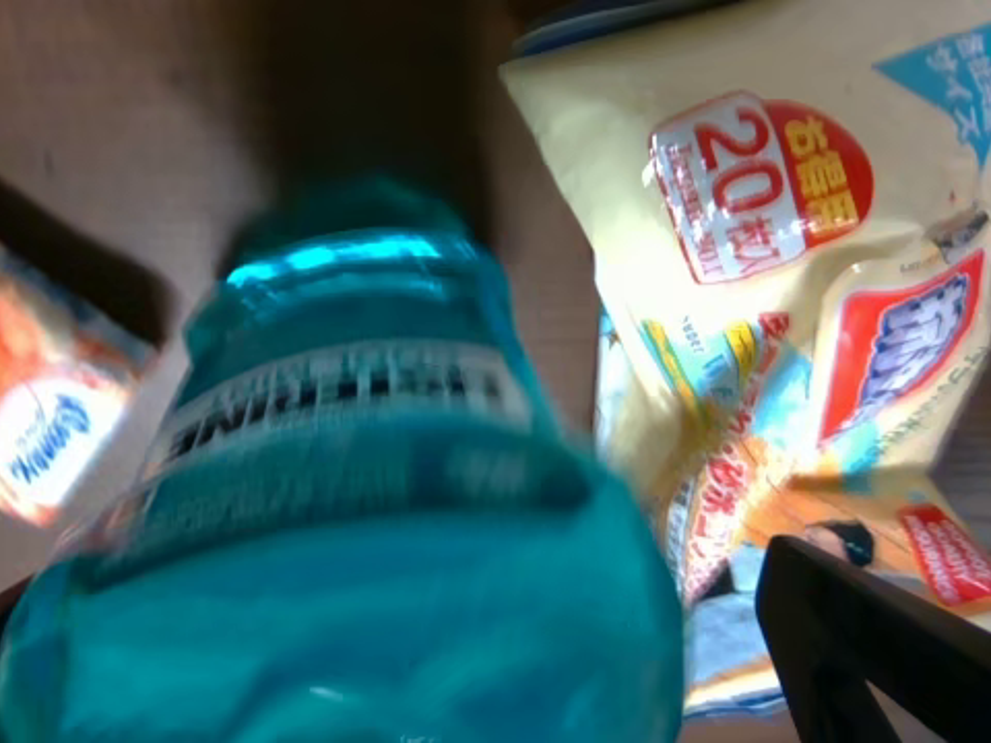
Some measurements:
in-hand camera vertical offset from the tool axis to the cream snack packet near (791, 141)	up by 0.059 metres
the cream snack packet near (791, 141) offset from gripper (L/R)	right by 0.070 metres
fingertip plane to the cream snack packet near (791, 141)	0.055 metres
